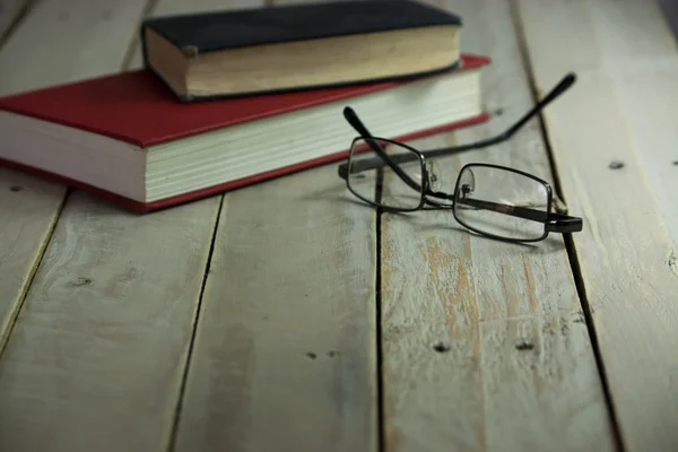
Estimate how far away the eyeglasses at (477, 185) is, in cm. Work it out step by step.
Edge pixels: (342, 113), (575, 78)
True size: about 12.4 cm
Size in pixels = sqrt((575 - 342)^2 + (113 - 78)^2) = 236 px
Focal length: about 1490 px
Depth = focal length * true size / size in pixels = 1490 * 12.4 / 236 = 78.3 cm
